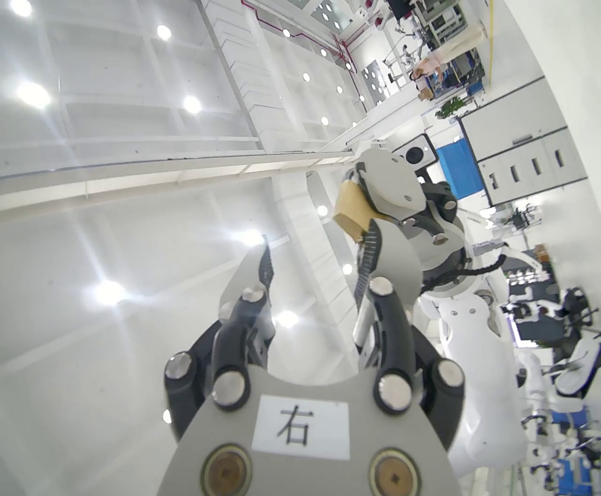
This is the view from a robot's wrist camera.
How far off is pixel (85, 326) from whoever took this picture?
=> 2.58 m.
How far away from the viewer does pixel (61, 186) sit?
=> 2.26 m.
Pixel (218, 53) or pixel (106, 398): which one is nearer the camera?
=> Pixel (106, 398).
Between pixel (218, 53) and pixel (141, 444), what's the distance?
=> 6.92 m.
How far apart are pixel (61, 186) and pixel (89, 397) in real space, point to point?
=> 2.53 m.
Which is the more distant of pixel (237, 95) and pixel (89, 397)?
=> Pixel (237, 95).
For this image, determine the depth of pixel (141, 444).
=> 2.57 m.
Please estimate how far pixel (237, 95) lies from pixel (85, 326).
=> 4.83 m.
